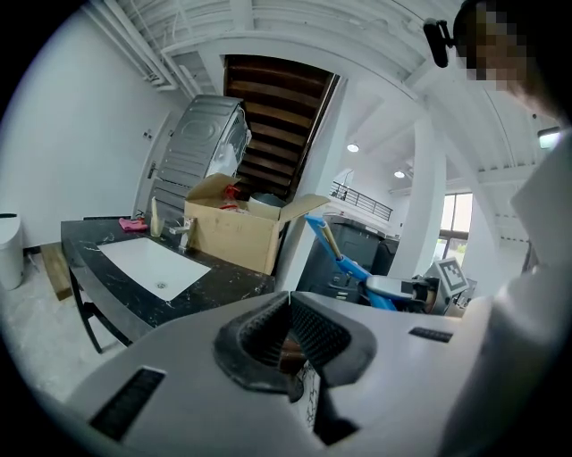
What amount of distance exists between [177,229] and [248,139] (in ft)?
4.156

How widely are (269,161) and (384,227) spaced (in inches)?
282.31

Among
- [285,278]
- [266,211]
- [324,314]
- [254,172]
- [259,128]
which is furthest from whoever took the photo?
[254,172]

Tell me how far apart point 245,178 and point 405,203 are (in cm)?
790.9

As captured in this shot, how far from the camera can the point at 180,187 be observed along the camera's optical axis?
33.62 inches

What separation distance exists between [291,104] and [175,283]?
6.493 feet

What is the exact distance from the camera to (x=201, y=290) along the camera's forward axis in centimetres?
37.0

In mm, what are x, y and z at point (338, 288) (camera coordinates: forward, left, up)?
(987, -426, -508)

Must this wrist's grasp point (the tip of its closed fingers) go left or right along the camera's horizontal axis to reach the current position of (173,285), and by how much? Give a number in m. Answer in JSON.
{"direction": "left", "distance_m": 0.356}

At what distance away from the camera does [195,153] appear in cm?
84.0

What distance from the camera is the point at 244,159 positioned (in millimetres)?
2116

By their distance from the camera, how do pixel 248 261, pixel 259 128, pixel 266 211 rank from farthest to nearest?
pixel 259 128, pixel 266 211, pixel 248 261

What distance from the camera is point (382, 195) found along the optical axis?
600.5 centimetres

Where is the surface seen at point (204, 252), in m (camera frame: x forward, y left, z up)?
(0.658, 0.438, -0.142)

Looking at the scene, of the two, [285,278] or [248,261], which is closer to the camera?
[248,261]

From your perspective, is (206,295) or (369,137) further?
(369,137)

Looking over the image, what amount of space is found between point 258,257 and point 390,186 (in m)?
7.911

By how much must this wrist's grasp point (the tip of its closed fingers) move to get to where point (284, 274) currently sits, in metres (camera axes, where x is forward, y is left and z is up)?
(0.876, 0.013, -0.316)

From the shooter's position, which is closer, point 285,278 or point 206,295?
point 206,295

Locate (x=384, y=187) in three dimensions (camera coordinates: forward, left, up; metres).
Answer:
(5.916, -5.134, 1.971)

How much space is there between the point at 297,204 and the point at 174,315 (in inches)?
31.27

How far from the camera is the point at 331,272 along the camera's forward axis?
99.6 centimetres

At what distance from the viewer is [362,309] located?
0.069 m

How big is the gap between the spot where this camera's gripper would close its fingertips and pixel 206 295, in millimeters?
389

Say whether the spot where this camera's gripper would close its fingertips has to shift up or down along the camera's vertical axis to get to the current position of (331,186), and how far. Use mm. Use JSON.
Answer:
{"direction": "up", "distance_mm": 326}

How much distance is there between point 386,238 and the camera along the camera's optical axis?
1193 mm

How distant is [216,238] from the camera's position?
25.07 inches
